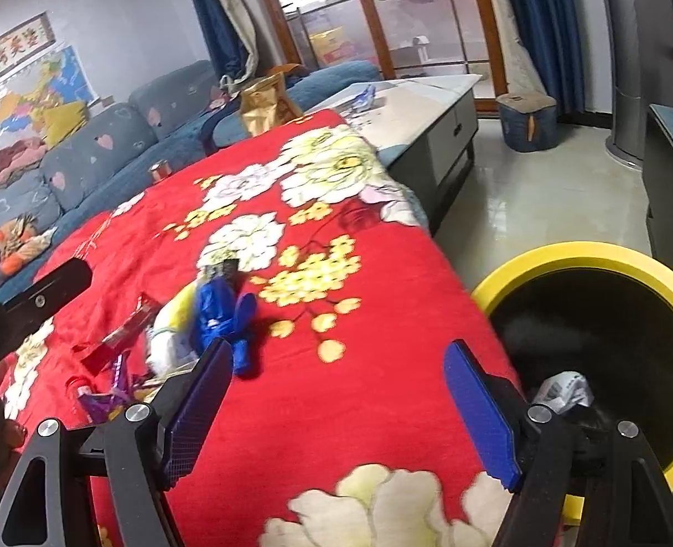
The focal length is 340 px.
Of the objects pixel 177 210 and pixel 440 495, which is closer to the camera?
pixel 440 495

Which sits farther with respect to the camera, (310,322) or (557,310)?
(557,310)

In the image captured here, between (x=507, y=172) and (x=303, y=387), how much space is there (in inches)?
58.00

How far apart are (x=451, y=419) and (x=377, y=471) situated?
0.154ft

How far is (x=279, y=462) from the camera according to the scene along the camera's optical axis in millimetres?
170

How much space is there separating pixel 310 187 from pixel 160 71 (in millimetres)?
3205

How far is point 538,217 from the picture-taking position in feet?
3.547

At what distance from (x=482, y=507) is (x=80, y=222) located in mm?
2191

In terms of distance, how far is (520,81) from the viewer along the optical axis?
142.4cm

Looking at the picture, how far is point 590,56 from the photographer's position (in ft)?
3.755

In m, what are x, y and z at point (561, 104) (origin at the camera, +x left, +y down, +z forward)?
(-1.215, -0.893, 1.363)

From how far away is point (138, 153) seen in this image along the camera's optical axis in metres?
2.223

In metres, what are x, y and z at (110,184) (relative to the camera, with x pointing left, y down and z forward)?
(1.445, -0.548, 1.764)

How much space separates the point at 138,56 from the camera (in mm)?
2255

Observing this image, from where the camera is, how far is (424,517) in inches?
5.08

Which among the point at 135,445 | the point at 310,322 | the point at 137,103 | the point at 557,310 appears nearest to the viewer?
the point at 135,445

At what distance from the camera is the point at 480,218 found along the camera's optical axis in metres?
1.181

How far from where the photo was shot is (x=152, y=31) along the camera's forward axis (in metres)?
2.260

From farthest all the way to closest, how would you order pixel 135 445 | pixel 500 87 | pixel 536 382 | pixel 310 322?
1. pixel 500 87
2. pixel 536 382
3. pixel 310 322
4. pixel 135 445

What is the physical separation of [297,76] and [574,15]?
6.309 ft

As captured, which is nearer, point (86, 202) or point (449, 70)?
point (86, 202)

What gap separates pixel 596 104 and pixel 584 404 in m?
1.872

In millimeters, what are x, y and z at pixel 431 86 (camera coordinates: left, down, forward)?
(-391, -765, 1205)
